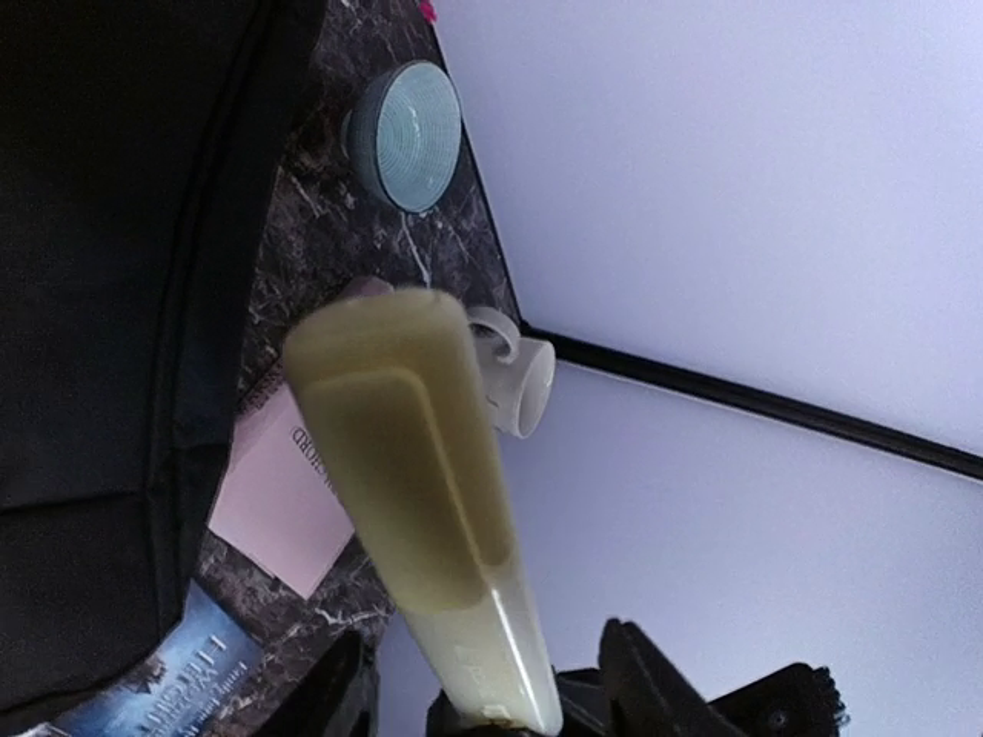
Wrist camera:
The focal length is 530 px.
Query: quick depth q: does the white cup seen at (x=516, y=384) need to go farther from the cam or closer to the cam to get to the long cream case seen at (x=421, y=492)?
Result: Closer
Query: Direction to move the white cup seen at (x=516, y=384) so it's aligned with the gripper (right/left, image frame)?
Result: Left
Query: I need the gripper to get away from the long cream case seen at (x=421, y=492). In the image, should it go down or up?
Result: Down
